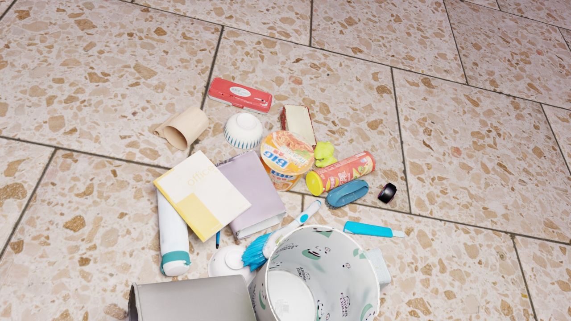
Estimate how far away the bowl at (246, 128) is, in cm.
121.3
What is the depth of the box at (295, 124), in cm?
125.1
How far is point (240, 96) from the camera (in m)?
1.283
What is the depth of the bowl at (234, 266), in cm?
96.5
